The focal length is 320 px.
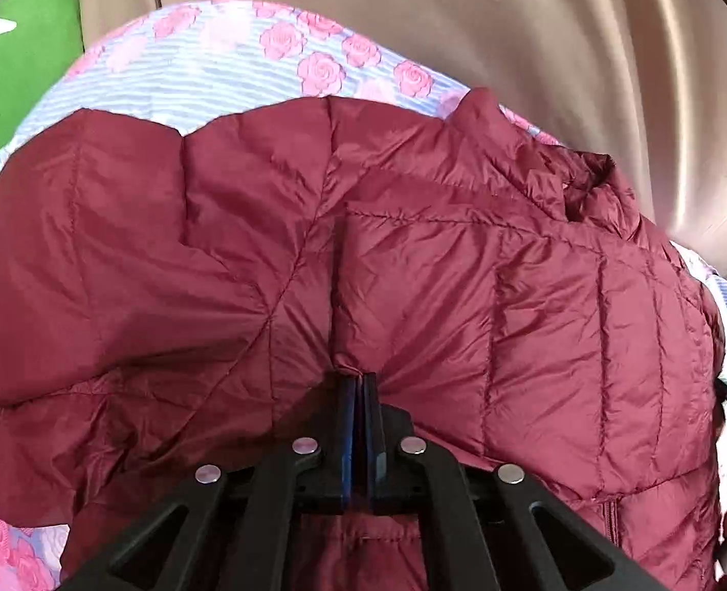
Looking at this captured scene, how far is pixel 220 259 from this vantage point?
0.121 metres

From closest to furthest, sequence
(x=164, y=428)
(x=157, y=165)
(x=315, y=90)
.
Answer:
(x=164, y=428), (x=157, y=165), (x=315, y=90)

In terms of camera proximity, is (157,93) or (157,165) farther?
(157,93)

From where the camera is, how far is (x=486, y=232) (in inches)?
6.31

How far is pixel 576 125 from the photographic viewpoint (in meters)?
0.231

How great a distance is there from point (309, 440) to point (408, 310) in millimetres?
76

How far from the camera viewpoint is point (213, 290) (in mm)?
113

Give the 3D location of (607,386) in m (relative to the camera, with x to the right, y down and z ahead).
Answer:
(0.157, 0.057, 0.151)

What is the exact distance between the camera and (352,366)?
12.2cm

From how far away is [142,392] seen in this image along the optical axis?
9.3 centimetres

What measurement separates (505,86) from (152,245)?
0.988ft

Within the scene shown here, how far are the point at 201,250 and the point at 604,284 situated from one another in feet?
0.798

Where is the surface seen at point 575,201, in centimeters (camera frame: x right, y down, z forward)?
(16.8, -7.6, 20.1)

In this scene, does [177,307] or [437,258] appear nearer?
[177,307]

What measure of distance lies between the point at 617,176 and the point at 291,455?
1.121 ft

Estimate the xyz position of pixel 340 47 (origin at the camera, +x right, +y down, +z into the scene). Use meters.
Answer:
(-0.017, -0.201, 0.198)

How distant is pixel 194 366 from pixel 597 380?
21.5 cm

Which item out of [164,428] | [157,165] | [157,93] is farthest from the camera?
[157,93]

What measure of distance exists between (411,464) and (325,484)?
22 mm

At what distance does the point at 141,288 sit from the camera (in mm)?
101

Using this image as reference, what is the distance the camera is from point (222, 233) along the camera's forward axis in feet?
0.411

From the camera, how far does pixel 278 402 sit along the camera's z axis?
106mm
